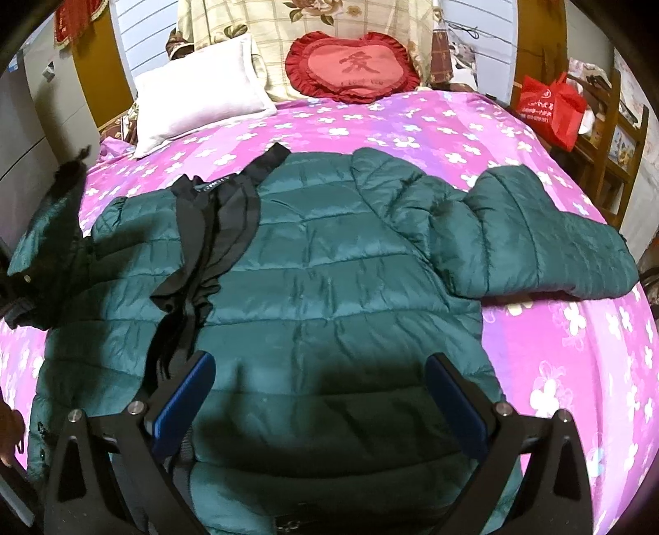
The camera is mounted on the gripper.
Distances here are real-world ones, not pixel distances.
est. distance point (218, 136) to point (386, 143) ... 37.4 centimeters.
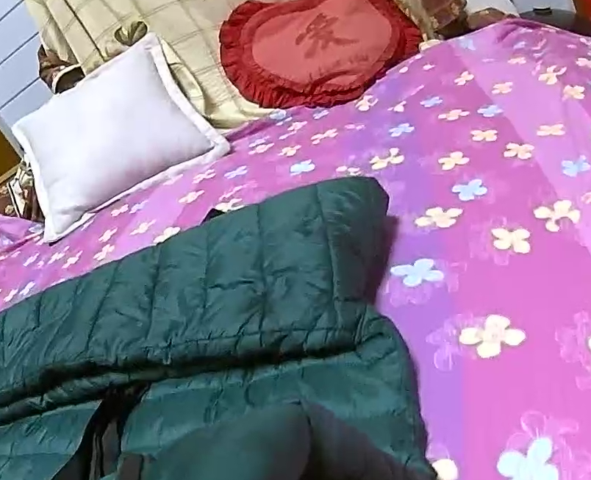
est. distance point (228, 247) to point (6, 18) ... 124.3 centimeters.
